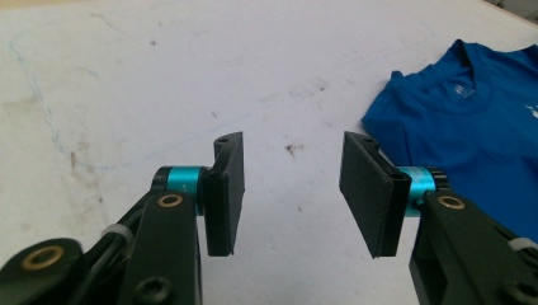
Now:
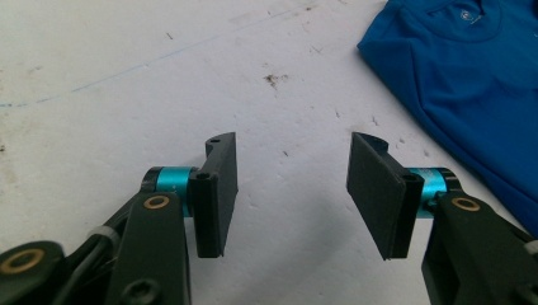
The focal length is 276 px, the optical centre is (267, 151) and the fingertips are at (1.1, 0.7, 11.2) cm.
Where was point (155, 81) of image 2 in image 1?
[203, 151]
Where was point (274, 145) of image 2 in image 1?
[291, 202]
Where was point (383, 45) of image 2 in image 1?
[380, 122]
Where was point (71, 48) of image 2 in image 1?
[146, 126]
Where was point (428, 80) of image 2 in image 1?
[418, 150]
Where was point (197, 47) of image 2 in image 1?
[234, 123]
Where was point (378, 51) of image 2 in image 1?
[377, 126]
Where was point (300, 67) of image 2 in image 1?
[313, 139]
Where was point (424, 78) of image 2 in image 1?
[414, 149]
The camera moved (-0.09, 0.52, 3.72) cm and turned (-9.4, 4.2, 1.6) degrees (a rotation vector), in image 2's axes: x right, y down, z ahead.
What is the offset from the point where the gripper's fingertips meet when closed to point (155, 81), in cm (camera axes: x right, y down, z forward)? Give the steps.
Match in image 1: (203, 151)
Lens distortion: small
With the camera's turn undone = (203, 151) rotated by (9.4, -4.2, -1.6) degrees = (180, 107)
Shift in y = 107 − 81 = 26 px
Pixels from centre = 107 − 151 = -44 px
Depth = (focal length × move down − pixels from centre × move ahead) / shift = (276 × 0.52 − (-44) × 3.72) / 26 = (143.52 − (-163.68)) / 26 = 307.2 / 26 = 11.8 cm
Right of the camera = (x − centre x) × depth / focal length = (155 − 267) × 11.8 / 276 = -4.8 cm
Down from the camera = (y − centre y) × depth / focal length = (81 − 151) × 11.8 / 276 = -3.0 cm
From the fingertips = (right, down, depth) − fingertips = (-4.8, -3.0, 11.8) − (1.1, 0.7, 11.2) = (-5.9, -3.7, 0.6) cm
Would closing now pinch that exact spot? no
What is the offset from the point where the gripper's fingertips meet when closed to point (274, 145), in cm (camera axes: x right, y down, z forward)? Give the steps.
Match in image 1: (291, 202)
Lens distortion: small
With the camera's turn undone = (291, 202) rotated by (9.4, -4.2, -1.6) degrees = (271, 156)
Shift in y = 156 − 145 = 11 px
Pixels from centre = 156 − 151 = 5 px
Depth = (focal length × move down − pixels from centre × move ahead) / shift = (276 × 0.52 − 5 × 3.72) / 11 = (143.52 − 18.6) / 11 = 124.92 / 11 = 11.4 cm
Right of the camera = (x − centre x) × depth / focal length = (274 − 267) × 11.4 / 276 = 0.3 cm
Down from the camera = (y − centre y) × depth / focal length = (145 − 151) × 11.4 / 276 = -0.2 cm
From the fingertips = (right, down, depth) − fingertips = (0.3, -0.2, 11.4) − (1.1, 0.7, 11.2) = (-0.8, -0.9, 0.2) cm
Would closing now pinch that exact spot? yes
